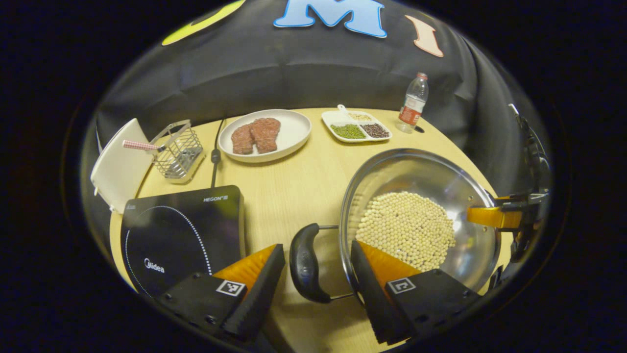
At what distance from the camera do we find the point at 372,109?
1.661ft

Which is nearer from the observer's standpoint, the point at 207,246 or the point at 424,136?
the point at 207,246

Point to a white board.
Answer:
[117,166]

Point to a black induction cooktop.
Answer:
[180,230]

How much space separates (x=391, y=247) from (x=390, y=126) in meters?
0.409

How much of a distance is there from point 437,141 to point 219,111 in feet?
2.440

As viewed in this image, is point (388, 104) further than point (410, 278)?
Yes

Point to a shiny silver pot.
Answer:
[460,255]

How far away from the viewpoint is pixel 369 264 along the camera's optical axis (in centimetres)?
9.6

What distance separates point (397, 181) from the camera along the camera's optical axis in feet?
0.731

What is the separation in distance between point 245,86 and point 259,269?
0.496m

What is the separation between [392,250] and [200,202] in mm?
260

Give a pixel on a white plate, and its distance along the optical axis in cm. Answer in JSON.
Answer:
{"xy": [294, 132], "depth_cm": 34.6}

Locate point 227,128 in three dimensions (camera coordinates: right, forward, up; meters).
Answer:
(-0.213, 0.331, 0.143)

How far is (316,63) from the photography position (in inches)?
13.25

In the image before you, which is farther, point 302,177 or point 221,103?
point 221,103

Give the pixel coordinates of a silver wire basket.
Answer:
(179, 149)

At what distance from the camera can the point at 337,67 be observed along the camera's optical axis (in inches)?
14.08

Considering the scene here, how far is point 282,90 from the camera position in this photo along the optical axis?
0.402m

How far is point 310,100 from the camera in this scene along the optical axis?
450 mm

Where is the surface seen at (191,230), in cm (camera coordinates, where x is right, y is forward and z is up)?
(-14.3, 13.4, -6.9)

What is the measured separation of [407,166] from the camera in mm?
211

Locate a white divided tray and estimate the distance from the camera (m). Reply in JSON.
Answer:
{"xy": [338, 119], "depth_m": 0.383}
